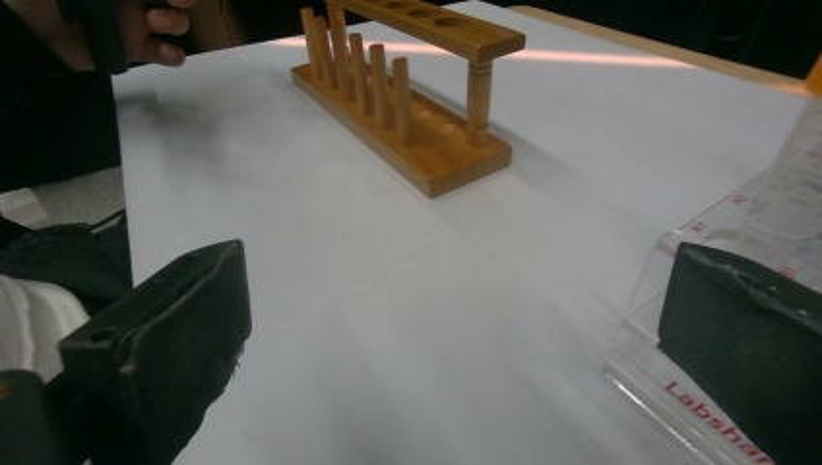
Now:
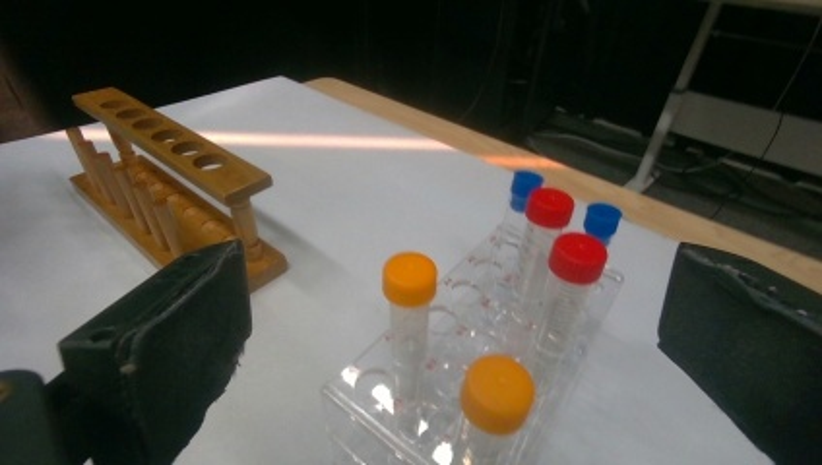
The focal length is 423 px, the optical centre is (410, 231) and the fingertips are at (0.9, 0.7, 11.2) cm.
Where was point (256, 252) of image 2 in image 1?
[483, 137]
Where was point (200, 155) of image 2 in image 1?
[439, 19]
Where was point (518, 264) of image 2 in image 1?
out of view
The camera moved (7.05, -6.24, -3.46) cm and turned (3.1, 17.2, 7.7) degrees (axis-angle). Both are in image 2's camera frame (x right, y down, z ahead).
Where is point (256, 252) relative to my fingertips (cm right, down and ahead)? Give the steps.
Match in image 1: (483, 137)
Lens distortion: small
With the camera's turn undone = (483, 137) rotated by (-3.1, -17.2, -7.7) degrees = (344, 161)
Shift in y = 161 - 252 = -91 px
Pixels from centre = 161 - 231 = -70 px
Depth = (focal length * move down - pixels from centre * move ahead) / shift = (423 * (-6.24) - (-70) * (-3.46)) / (-91) = (-2639.52 - 242.2) / (-91) = -2881.72 / (-91) = 31.7 cm
Right of the camera = (x - centre x) * depth / focal length = (256 - 410) * 31.7 / 423 = -11.5 cm
Down from the camera = (y - centre y) * depth / focal length = (252 - 231) * 31.7 / 423 = 1.6 cm
From the fingertips = (right, down, depth) - fingertips = (-11.5, 1.6, 31.7) - (0.9, 0.7, 11.2) = (-12.4, 0.9, 20.5) cm
Would closing now pinch that exact spot? no
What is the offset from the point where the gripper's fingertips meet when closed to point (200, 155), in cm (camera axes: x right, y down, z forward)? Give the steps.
Match in image 1: (439, 19)
Lens distortion: small
With the camera's turn undone = (439, 19) rotated by (-3.1, -17.2, -7.7) degrees = (284, 47)
Shift in y = 47 - 155 = -108 px
Pixels from centre = 47 - 231 = -184 px
Depth = (focal length * move down - pixels from centre * move ahead) / shift = (423 * (-6.24) - (-184) * (-3.46)) / (-108) = (-2639.52 - 636.64) / (-108) = -3276.16 / (-108) = 30.3 cm
Right of the camera = (x - centre x) * depth / focal length = (200 - 410) * 30.3 / 423 = -15.0 cm
Down from the camera = (y - centre y) * depth / focal length = (155 - 231) * 30.3 / 423 = -5.4 cm
From the fingertips = (right, down, depth) - fingertips = (-15.0, -5.4, 30.3) - (0.9, 0.7, 11.2) = (-15.9, -6.1, 19.1) cm
Would closing now pinch that exact spot? no
